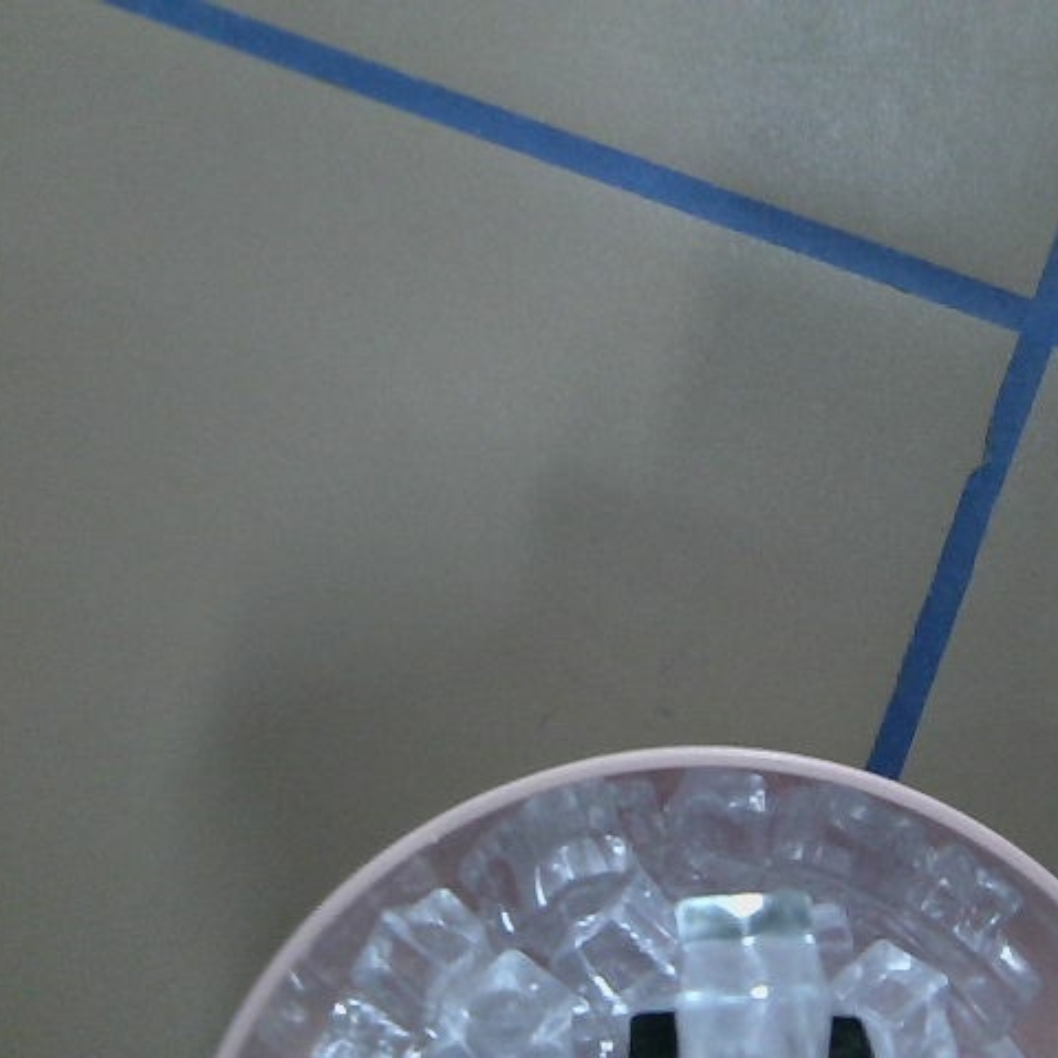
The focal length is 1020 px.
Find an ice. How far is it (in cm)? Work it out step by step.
Location: (752, 1001)
Edge pixels: (682, 974), (823, 974)
Span in pixels = 823 - 682 = 141 px
Actual span ≈ 2.2 cm
Depth = focal length · actual span / span in pixels = 1020 · 2.2 / 141 = 15.9 cm
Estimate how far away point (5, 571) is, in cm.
28.9
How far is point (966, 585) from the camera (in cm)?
28.8
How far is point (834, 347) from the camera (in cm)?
28.9
